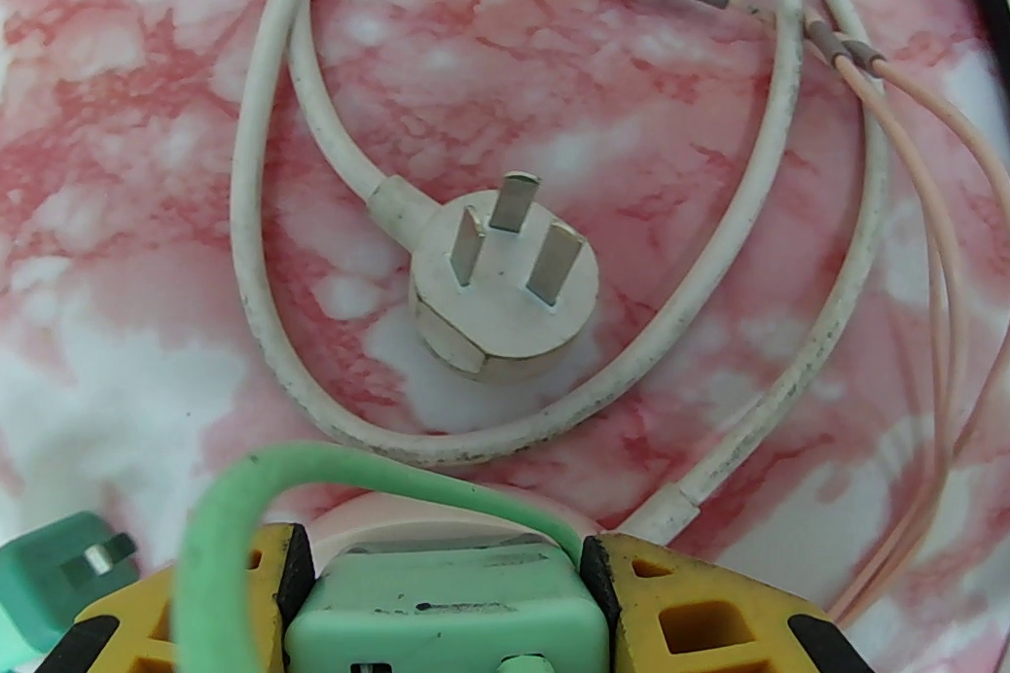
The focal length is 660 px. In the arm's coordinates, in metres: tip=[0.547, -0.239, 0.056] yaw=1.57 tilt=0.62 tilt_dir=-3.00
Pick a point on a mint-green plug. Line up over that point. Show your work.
Mint-green plug: at (441, 617)
Where the gripper would land: (435, 477)
Offset right in the picture ~ 0.006 m
Offset up in the picture ~ 0.002 m
Picture right, in the arm's axes = (cos(yaw), sin(yaw)) = (cos(1.57), sin(1.57)) = (0.001, 1.000)
Picture up, in the arm's axes = (-sin(yaw), cos(yaw)) = (-1.000, 0.001)
Move = offset right * picture right + offset up * picture up = 0.006 * (0.001, 1.000) + 0.002 * (-1.000, 0.001) = (-0.002, 0.006) m
Goal = tip + move = (0.547, -0.239) + (-0.002, 0.006) = (0.545, -0.233) m
Length of the move = sqrt((-0.002)**2 + 0.006**2) = 0.006 m
Lined up before the move (within 0.02 m)? 0.006 < 0.02, so yes
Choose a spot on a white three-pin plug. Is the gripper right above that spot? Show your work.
White three-pin plug: at (507, 285)
Where the gripper would land: (435, 477)
Offset right in the picture ~ 0.015 m
Offset up in the picture ~ 0.042 m
Picture right, in the arm's axes = (cos(yaw), sin(yaw)) = (cos(1.57), sin(1.57)) = (0.001, 1.000)
Picture up, in the arm's axes = (-sin(yaw), cos(yaw)) = (-1.000, 0.001)
Move = offset right * picture right + offset up * picture up = 0.015 * (0.001, 1.000) + 0.042 * (-1.000, 0.001) = (-0.042, 0.015) m
Goal = tip + move = (0.547, -0.239) + (-0.042, 0.015) = (0.505, -0.224) m
Length of the move = sqrt((-0.042)**2 + 0.015**2) = 0.045 m
Lined up (within 0.02 m)? 0.045 >= 0.02, so no
